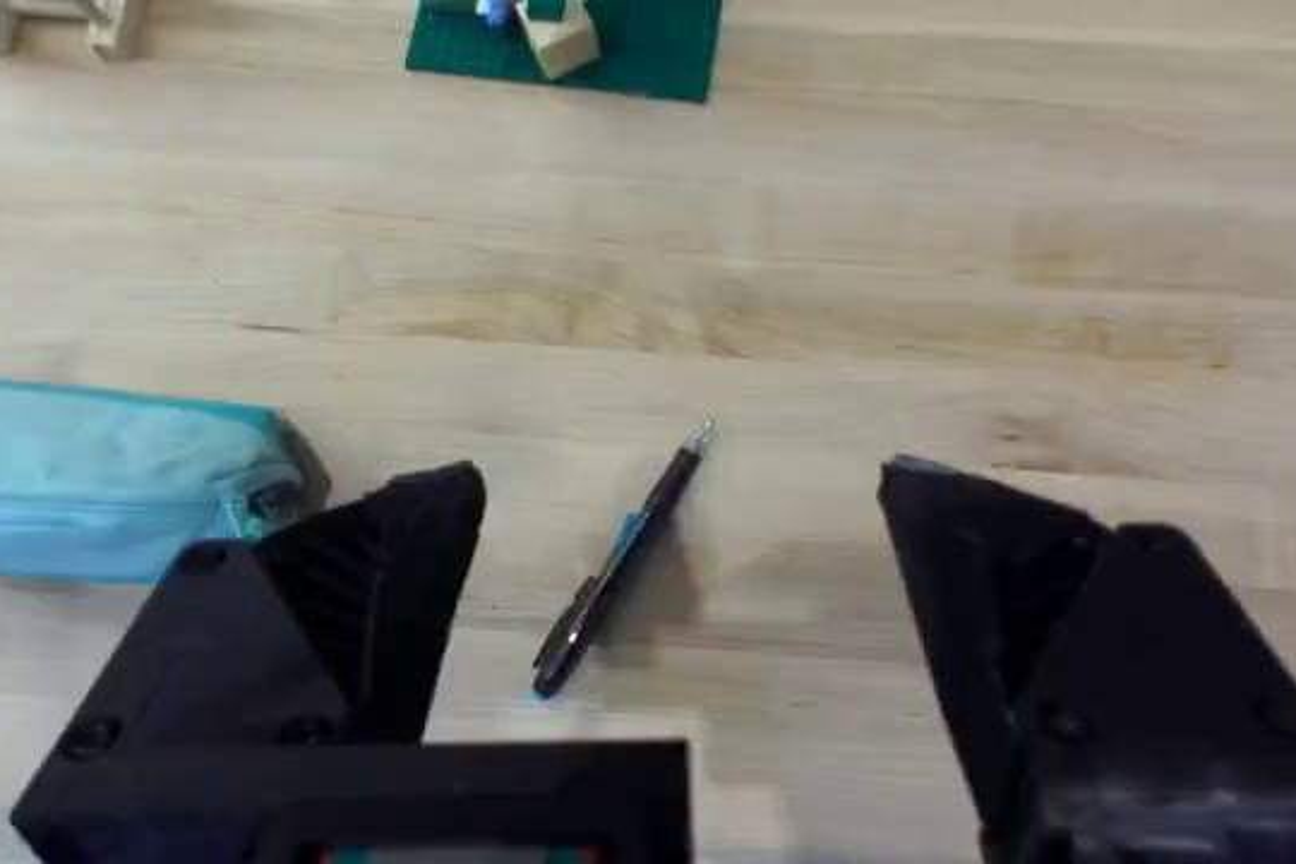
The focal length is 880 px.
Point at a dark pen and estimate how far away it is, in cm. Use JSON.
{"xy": [622, 558], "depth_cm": 39.3}
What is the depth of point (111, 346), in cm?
43.4
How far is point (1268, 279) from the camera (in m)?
0.419
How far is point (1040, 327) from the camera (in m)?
0.418
